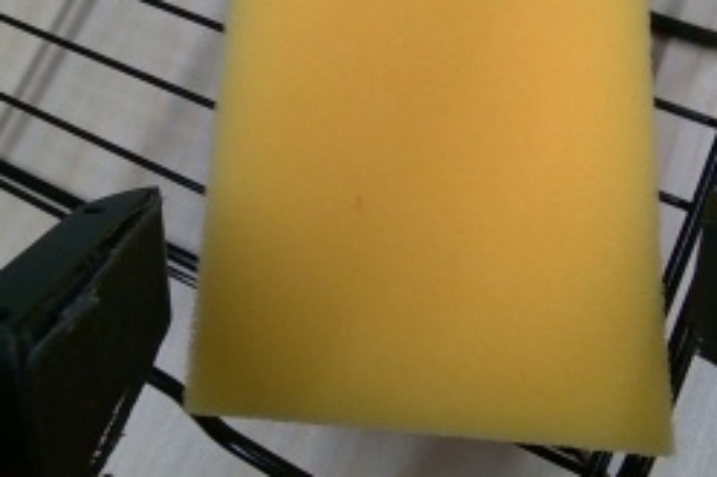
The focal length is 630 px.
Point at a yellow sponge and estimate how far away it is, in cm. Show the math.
Position in the image: (429, 293)
Edge pixels: (221, 109), (653, 148)
Size in pixels = sqrt((653 - 221)^2 + (148 - 109)^2) = 434 px
Actual size: about 6.9 cm
Depth = focal length * actual size / size in pixels = 630 * 6.9 / 434 = 10.0 cm
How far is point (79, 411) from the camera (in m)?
0.071
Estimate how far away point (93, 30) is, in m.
0.191
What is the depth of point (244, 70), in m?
0.106
